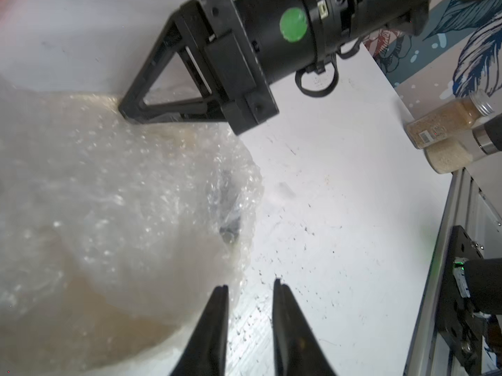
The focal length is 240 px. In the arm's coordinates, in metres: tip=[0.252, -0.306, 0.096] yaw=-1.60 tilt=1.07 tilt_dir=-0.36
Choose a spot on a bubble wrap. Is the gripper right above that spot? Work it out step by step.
Bubble wrap: at (24, 235)
Spot straight below the gripper: (189, 299)
Error right in the image ≈ -0.094 m
Error up in the image ≈ 0.027 m
Image right, in the arm's axes = (cos(yaw), sin(yaw)) = (cos(-1.60), sin(-1.60)) = (-0.029, -1.000)
Image up, in the arm's axes = (-sin(yaw), cos(yaw)) = (1.000, -0.029)
Move = error right × image right + error up × image up = -0.094 × (-0.029, -1.000) + 0.027 × (1.000, -0.029) = (0.030, 0.093) m
Goal = tip + move = (0.252, -0.306) + (0.030, 0.093) = (0.282, -0.213) m
Distance to move = √(0.030² + 0.093²) = 0.098 m
Lined up (within 0.02 m)? 0.098 ≥ 0.02, so no
